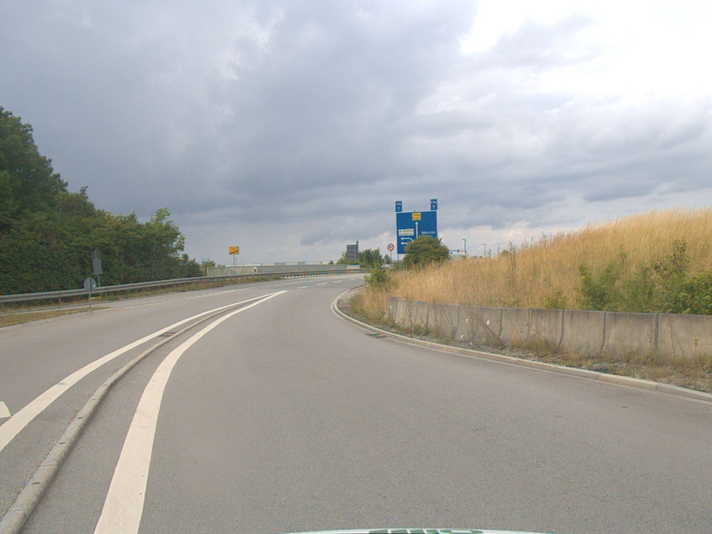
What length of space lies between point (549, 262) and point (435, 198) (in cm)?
4256

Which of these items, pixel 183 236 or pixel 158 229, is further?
pixel 183 236

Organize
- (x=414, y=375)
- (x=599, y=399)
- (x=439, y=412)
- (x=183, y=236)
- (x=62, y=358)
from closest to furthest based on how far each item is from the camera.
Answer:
(x=439, y=412) → (x=599, y=399) → (x=414, y=375) → (x=62, y=358) → (x=183, y=236)

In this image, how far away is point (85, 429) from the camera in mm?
7062

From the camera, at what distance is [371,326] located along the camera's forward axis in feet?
68.8

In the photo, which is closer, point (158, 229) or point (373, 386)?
point (373, 386)

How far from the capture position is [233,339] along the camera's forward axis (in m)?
18.1

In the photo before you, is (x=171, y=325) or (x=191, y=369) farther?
(x=171, y=325)

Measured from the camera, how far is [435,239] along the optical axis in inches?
2412

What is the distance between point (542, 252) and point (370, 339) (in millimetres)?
6211

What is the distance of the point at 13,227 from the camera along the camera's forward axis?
4731cm

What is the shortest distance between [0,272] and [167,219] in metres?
16.0

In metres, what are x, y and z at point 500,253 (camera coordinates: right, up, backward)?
(4.91, 0.44, -24.24)

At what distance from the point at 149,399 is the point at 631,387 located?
605 centimetres

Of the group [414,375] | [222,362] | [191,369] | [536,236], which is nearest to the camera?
[414,375]

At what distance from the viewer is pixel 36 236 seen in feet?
152

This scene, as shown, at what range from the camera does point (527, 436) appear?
649 cm

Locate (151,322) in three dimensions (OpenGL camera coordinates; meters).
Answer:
(-7.02, -1.83, -25.09)

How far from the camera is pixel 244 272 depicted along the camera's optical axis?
236ft

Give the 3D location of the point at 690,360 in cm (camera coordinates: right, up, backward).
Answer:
(475, -126, -1000)

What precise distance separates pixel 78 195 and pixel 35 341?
51.6 meters

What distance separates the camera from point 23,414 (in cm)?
816

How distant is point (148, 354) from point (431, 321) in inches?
279
